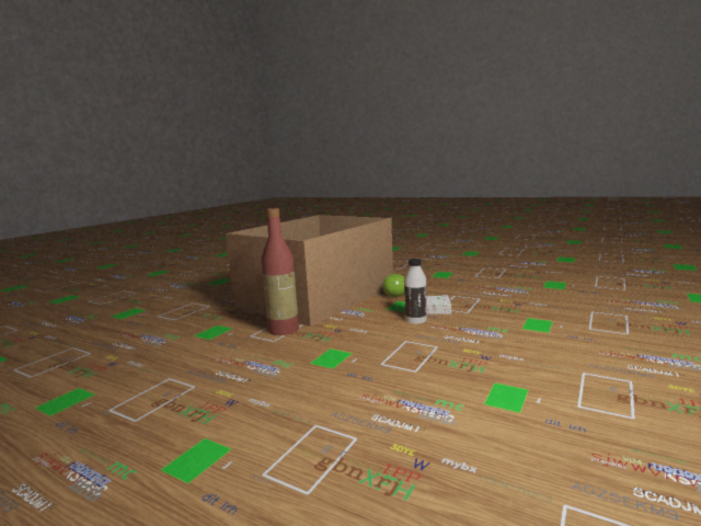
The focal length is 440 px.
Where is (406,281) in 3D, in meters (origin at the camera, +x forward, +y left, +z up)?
(1.069, -0.138, -0.044)

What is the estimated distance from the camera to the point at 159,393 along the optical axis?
80.9 centimetres

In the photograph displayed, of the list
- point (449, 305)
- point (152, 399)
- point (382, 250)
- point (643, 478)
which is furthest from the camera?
point (382, 250)

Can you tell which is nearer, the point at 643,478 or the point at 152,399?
the point at 643,478

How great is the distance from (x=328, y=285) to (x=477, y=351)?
1.358 ft

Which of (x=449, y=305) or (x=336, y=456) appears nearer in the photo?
(x=336, y=456)

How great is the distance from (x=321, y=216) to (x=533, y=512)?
1157 millimetres

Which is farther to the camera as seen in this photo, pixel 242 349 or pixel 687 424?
pixel 242 349

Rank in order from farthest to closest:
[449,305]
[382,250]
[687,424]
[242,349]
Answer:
[382,250] → [449,305] → [242,349] → [687,424]

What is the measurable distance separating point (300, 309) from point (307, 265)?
0.121 m

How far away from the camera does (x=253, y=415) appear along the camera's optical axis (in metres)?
0.723

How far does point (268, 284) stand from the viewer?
40.47 inches

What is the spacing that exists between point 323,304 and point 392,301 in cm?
22.7

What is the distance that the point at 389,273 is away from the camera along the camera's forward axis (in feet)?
4.527

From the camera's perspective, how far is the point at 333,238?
1137mm

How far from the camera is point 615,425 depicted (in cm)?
64.8

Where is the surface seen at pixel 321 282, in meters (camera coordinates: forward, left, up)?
(1.116, 0.074, -0.049)

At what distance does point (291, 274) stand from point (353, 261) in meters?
0.233

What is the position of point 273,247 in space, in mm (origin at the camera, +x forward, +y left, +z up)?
(1015, 180, 37)

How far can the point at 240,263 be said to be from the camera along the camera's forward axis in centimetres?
121.4

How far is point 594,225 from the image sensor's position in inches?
90.65

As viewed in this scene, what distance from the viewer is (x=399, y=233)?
7.705 ft

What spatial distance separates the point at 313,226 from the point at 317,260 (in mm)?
437
